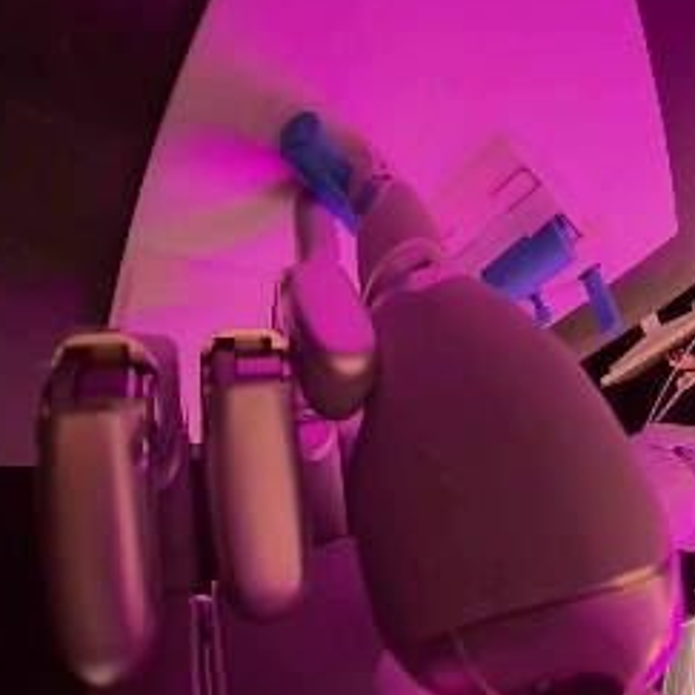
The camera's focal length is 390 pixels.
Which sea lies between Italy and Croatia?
The Adriatic Sea lies between Italy and Croatia.
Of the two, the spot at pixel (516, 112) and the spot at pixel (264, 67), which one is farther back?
spot at pixel (516, 112)
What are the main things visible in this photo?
A robot hand, blue cylindrical pieces, a pale slotted board and a tabletop.
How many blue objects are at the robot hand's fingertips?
There is one blue object at the fingertips.
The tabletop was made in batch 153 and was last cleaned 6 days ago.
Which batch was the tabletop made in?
Batch 153
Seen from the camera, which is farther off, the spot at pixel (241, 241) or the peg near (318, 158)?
spot at pixel (241, 241)
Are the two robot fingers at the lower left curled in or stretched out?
Curled in
